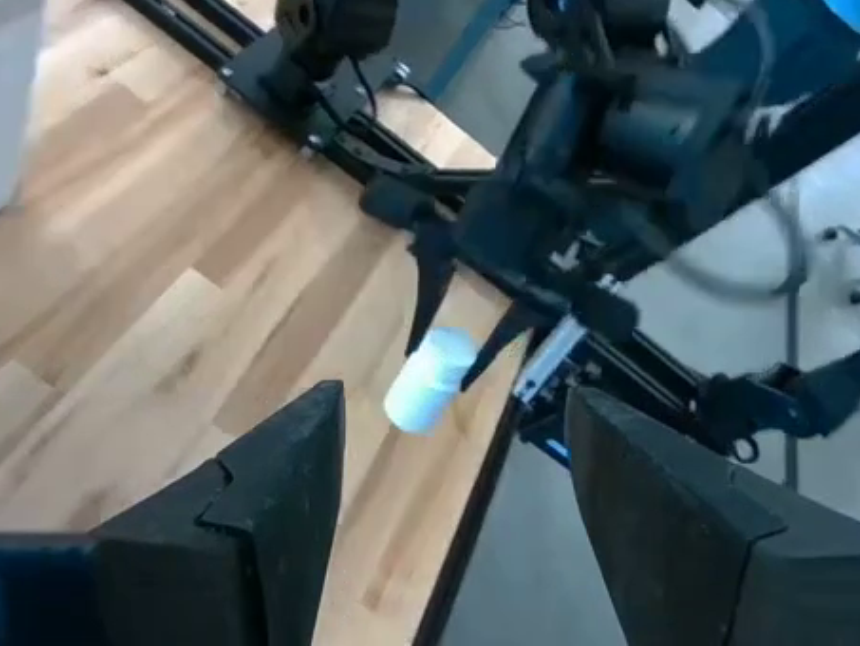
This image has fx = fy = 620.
Q: What is the maximum extent of the white bottle at pixel (424, 390)? (in inches) No need to be exact.
A: about 3 inches
Q: 0.99 inches wide hole, the white bottle at pixel (424, 390) pass or not
A: no
Q: How far off is the white bottle at pixel (424, 390) from whoever took this picture? (in inches) No need to be exact.
A: about 16 inches
